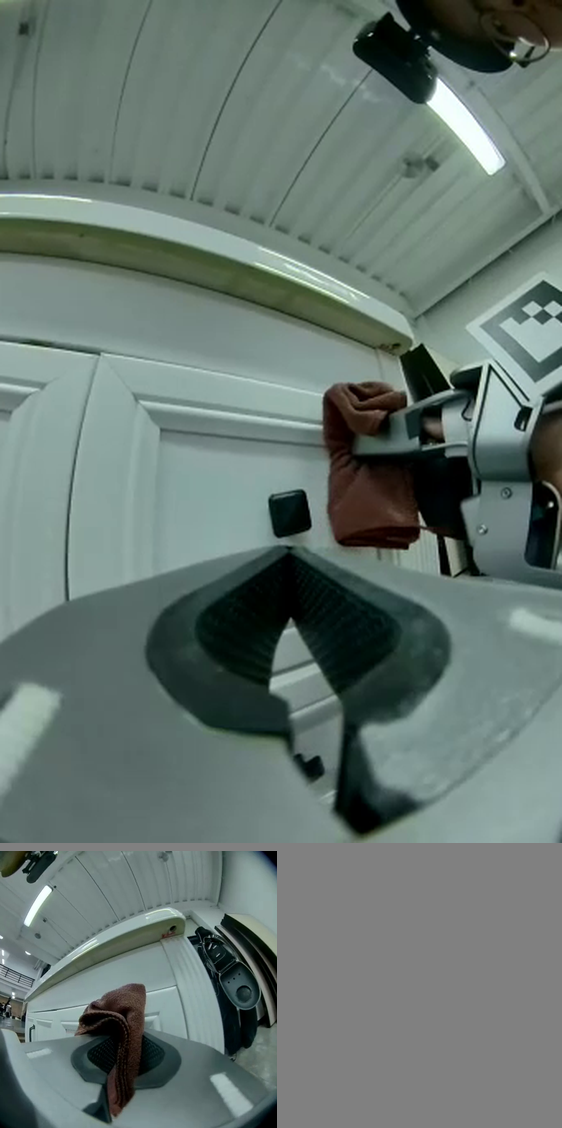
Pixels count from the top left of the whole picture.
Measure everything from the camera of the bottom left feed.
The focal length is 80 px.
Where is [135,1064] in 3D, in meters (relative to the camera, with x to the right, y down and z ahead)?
(-0.002, 0.089, 0.080)

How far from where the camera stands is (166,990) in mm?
114

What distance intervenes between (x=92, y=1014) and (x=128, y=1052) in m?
0.06

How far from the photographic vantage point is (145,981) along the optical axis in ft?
0.42

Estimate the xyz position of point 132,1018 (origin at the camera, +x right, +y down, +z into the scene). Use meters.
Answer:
(-0.007, 0.030, 0.083)

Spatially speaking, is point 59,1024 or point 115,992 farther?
point 59,1024

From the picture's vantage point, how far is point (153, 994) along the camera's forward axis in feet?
0.38

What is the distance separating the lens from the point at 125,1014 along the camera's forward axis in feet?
0.28

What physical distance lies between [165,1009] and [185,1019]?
29mm

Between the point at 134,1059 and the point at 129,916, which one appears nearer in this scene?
the point at 134,1059

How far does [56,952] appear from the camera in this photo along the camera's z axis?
2070mm

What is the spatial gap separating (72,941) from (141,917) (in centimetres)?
304.8

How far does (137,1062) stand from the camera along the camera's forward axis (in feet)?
0.26

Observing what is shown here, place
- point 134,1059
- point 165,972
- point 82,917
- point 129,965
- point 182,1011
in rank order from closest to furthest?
point 134,1059 < point 182,1011 < point 165,972 < point 129,965 < point 82,917

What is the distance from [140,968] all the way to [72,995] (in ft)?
0.58

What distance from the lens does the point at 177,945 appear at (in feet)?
0.42

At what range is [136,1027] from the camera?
83 millimetres
